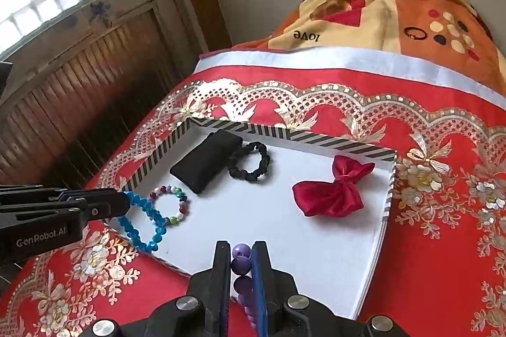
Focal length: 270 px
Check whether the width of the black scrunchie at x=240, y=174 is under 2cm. no
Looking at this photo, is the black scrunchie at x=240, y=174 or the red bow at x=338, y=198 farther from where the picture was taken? the black scrunchie
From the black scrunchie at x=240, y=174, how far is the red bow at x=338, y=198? 136mm
